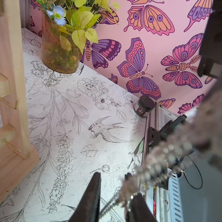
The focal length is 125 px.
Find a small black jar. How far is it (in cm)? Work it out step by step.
Position in the image: (144, 106)
Edges: (137, 114), (150, 98)
Size in pixels = √((150 − 137)² + (114 − 98)²) = 21 px
Physical size ≈ 8.9 cm
Distance from the camera = focal length × physical size / size in pixels = 125 × 8.9 / 21 = 53.0 cm
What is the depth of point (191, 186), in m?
0.388
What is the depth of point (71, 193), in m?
0.256
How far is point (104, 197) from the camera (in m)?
0.275
